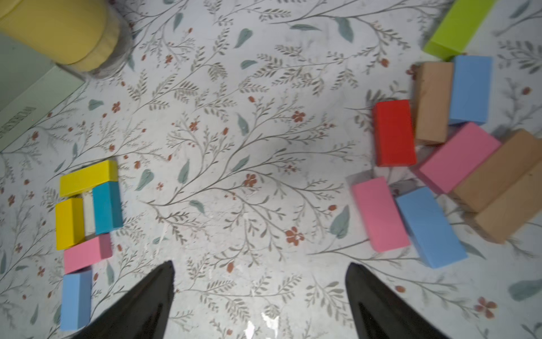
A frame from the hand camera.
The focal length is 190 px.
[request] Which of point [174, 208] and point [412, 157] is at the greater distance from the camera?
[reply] point [174, 208]
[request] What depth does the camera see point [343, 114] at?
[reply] 21.3 cm
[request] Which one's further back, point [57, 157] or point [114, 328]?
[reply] point [57, 157]
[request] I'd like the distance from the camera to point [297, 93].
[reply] 22.9 cm
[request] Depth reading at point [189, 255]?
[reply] 22.8 cm
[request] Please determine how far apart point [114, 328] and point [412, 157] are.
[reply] 22.7 cm
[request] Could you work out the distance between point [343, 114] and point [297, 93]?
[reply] 5.9 cm
